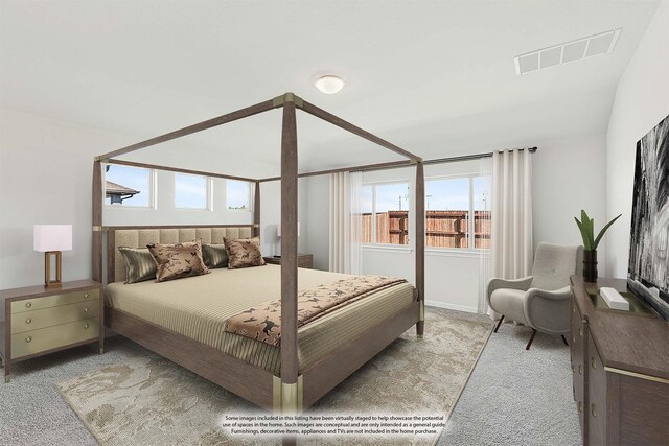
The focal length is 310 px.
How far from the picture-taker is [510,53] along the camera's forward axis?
2326mm

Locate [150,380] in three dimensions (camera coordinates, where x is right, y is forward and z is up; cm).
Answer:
(-144, 242, -123)

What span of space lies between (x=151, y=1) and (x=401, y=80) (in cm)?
193

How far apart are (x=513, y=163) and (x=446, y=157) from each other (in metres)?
0.86

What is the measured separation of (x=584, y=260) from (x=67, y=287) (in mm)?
4426

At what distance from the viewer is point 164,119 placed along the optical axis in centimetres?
347

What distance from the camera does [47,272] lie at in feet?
9.11

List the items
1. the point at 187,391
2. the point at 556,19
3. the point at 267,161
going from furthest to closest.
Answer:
the point at 267,161, the point at 187,391, the point at 556,19

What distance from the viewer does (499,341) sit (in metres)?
3.24

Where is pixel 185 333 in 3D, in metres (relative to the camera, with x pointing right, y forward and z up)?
(-1.08, 2.25, -0.80)

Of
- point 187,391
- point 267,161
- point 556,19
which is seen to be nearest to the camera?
point 556,19

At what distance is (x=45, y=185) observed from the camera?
9.84ft

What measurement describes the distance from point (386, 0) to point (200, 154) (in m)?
3.31

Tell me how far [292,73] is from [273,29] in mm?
572

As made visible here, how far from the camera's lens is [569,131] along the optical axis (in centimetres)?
358

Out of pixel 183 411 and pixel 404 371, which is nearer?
pixel 183 411

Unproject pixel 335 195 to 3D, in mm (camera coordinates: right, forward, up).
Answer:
(9, 5312, 465)

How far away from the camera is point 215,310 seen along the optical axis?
2229 millimetres

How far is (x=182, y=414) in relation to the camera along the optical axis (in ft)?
6.60

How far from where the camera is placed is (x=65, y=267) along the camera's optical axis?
314 centimetres

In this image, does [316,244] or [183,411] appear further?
[316,244]

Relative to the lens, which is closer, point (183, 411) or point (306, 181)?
point (183, 411)

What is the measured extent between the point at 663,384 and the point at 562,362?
2.22 meters
